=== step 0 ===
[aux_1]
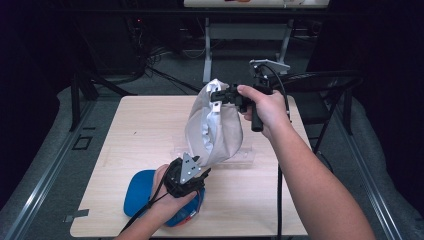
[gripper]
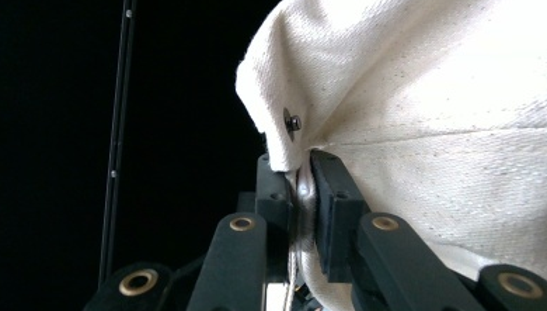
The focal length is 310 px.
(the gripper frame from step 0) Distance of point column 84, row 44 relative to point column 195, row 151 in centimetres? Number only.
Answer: 47.3
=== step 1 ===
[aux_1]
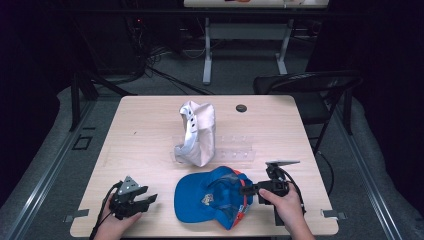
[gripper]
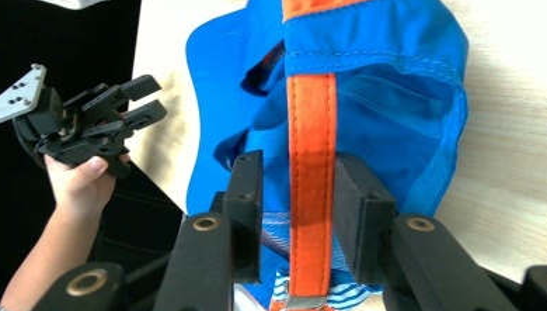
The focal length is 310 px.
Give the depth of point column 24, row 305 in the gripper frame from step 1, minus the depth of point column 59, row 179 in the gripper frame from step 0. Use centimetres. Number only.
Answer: -55.8
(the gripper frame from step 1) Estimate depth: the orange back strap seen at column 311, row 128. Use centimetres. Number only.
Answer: 9.3
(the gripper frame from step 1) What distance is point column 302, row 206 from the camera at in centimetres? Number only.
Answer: 9.7
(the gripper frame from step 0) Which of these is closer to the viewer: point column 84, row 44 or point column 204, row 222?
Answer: point column 84, row 44
